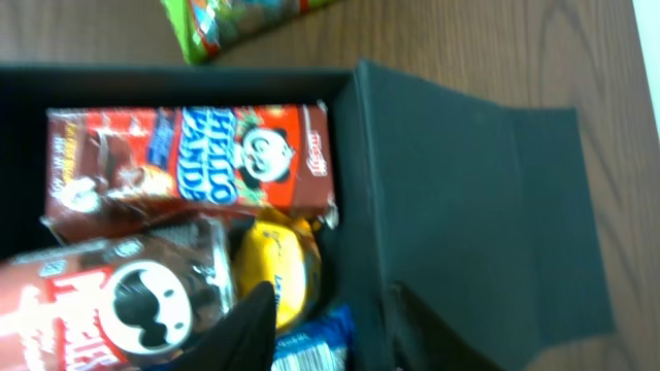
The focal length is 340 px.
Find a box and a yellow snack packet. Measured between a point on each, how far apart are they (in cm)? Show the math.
Box: pixel (464, 264), depth: about 20.3 cm
Yellow snack packet: pixel (278, 258), depth: about 17.3 cm
Offset in the image plane: about 10.9 cm
Depth offset = 20.3 - 17.3 = 3.0 cm
Total distance = sqrt(offset in the image plane^2 + depth offset^2) = sqrt(10.9^2 + 3.0^2) = 11.3 cm
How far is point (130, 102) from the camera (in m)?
0.170
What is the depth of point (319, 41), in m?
0.253
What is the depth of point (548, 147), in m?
0.290
